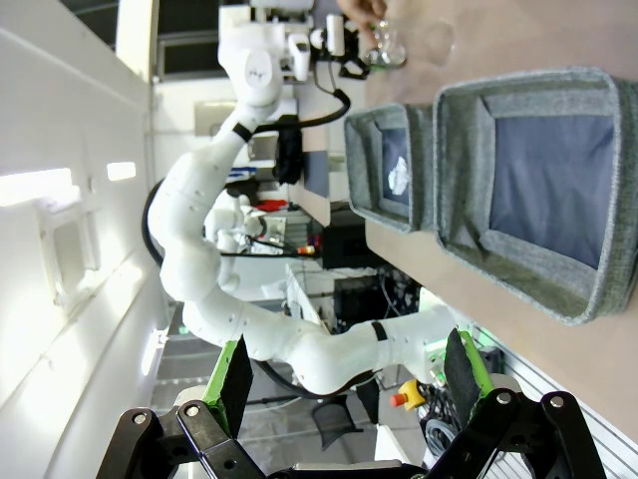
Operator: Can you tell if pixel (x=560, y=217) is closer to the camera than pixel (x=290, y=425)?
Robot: Yep.
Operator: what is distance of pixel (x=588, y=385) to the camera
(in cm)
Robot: 31 cm.
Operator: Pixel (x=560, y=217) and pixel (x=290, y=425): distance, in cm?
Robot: 365 cm.
